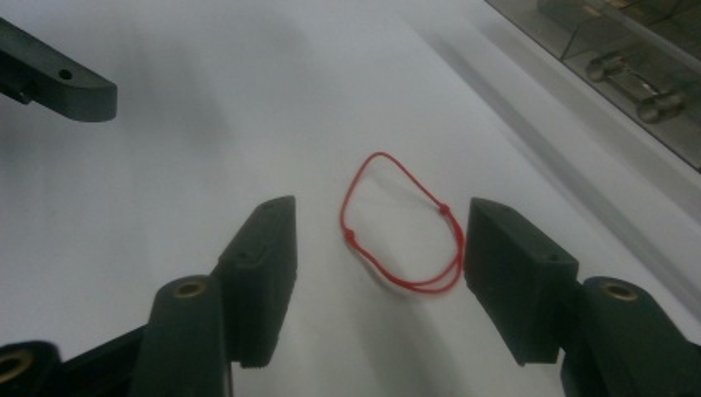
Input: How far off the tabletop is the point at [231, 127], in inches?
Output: Approx. 0.0 inches.
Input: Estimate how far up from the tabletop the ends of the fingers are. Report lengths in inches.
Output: Approx. 1.7 inches.
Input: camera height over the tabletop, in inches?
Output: Approx. 5.5 inches.
